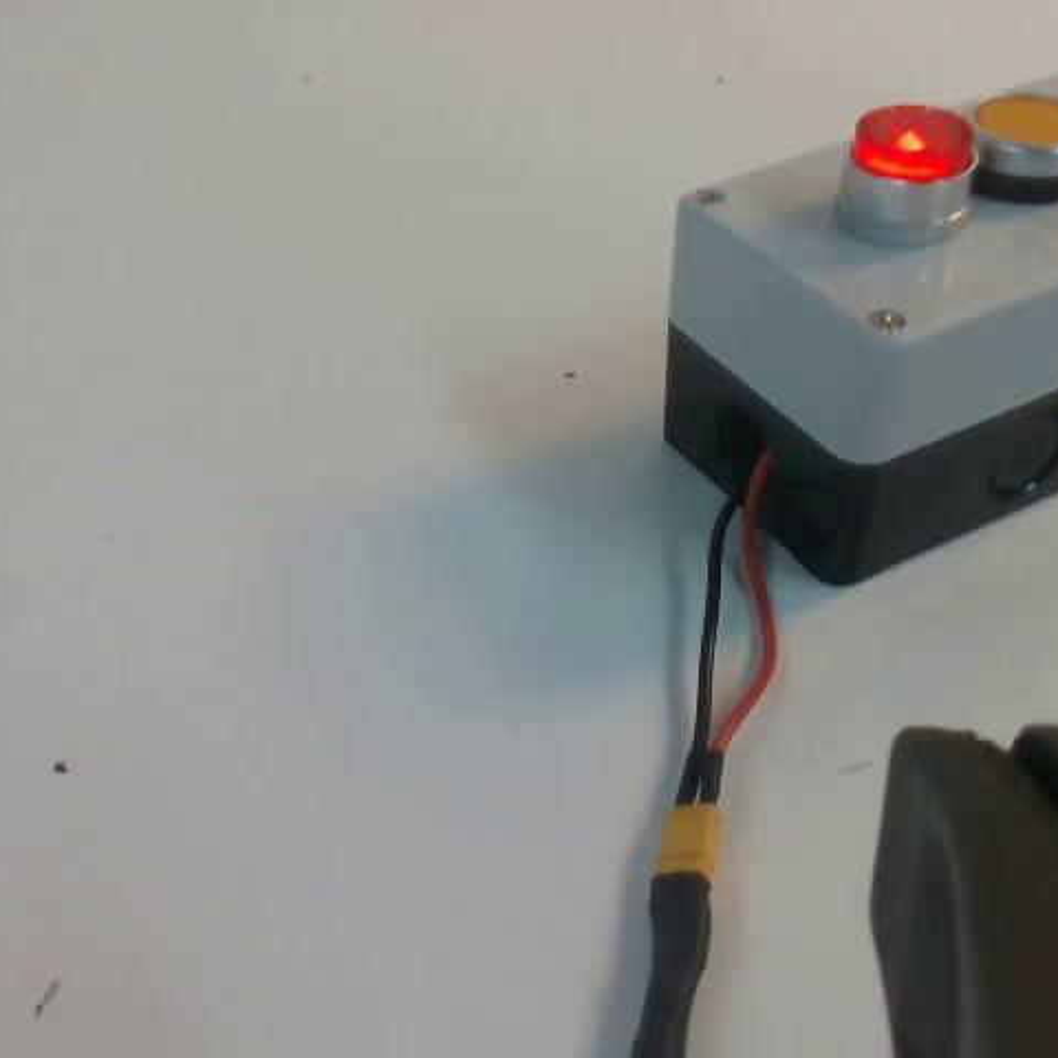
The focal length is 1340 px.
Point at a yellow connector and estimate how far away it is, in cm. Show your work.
Pixel: (693, 825)
Endpoints: (665, 837), (719, 841)
Size in pixels = sqrt((719 - 665)**2 + (841 - 837)**2) = 54 px
True size ~ 1.0 cm
Depth = focal length * true size / size in pixels = 1340 * 1.0 / 54 = 24.8 cm
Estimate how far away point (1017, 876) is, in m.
0.088
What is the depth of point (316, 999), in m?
0.240
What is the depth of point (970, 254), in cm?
26.7
